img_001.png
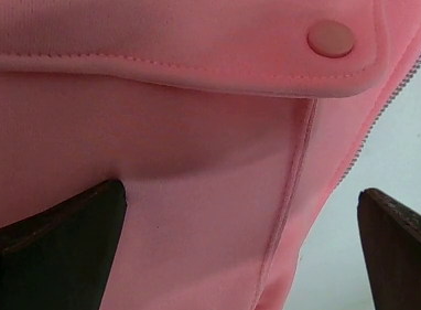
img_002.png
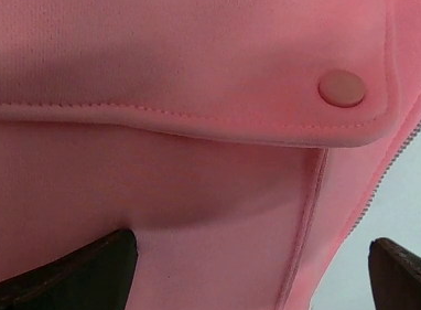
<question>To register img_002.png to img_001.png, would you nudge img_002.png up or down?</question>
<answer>Up</answer>
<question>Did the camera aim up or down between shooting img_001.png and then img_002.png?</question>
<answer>Up</answer>
